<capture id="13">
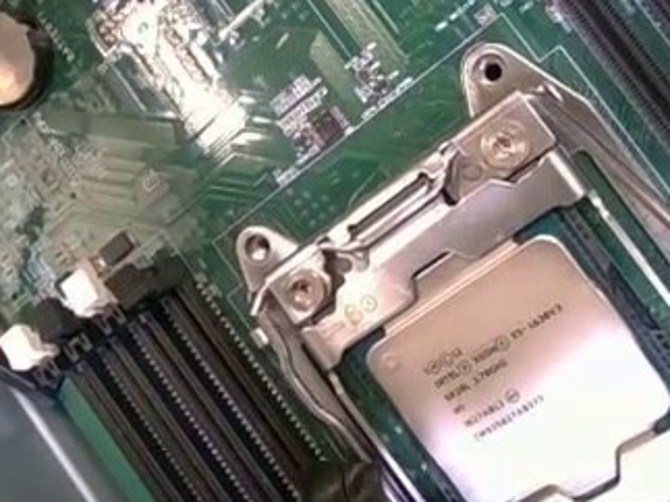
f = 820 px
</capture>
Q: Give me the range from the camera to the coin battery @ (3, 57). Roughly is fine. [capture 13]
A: 0.17 m
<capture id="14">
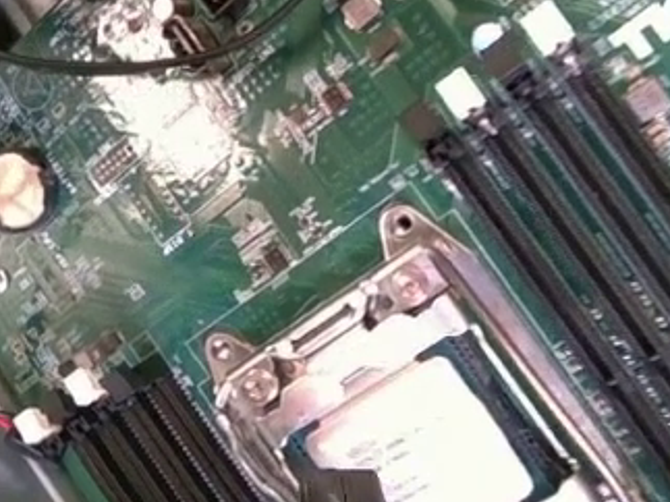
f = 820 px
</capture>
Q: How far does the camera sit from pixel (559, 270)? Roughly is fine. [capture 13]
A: 0.14 m
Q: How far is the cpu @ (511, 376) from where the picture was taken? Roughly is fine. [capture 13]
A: 0.15 m
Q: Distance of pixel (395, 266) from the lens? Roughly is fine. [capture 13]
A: 0.15 m
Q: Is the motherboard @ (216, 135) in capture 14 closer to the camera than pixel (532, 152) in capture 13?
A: No
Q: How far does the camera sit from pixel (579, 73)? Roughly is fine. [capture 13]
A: 0.15 m
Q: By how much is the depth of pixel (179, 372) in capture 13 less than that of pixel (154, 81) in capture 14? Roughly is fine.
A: 0.03 m
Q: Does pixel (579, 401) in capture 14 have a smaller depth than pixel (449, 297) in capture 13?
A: No
